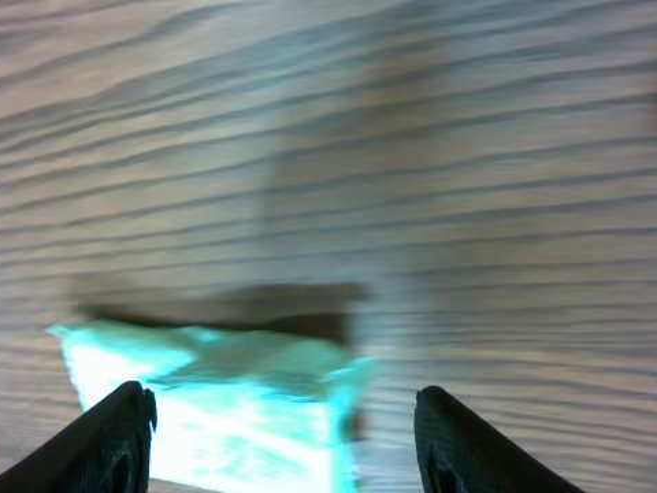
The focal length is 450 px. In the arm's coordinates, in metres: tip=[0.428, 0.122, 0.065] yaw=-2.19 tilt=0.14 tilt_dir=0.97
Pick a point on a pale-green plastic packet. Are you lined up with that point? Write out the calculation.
Pale-green plastic packet: pixel (259, 389)
Where the gripper would land: (321, 260)
Offset right in the image ≈ -0.017 m
Offset up in the image ≈ -0.033 m
Image right, in the arm's axes = (cos(yaw), sin(yaw)) = (cos(-2.19), sin(-2.19)) = (-0.580, -0.814)
Image up, in the arm's axes = (-sin(yaw), cos(yaw)) = (0.814, -0.580)
Move = offset right · image right + offset up · image up = -0.017 · (-0.580, -0.814) + (-0.033) · (0.814, -0.580) = (-0.017, 0.033) m
New position = tip + move = (0.428, 0.122) + (-0.017, 0.033) = (0.411, 0.155) m
Length of the move = √((-0.017)² + 0.033²) = 0.037 m
Lined up (within 0.02 m)? 0.037 ≥ 0.02, so no
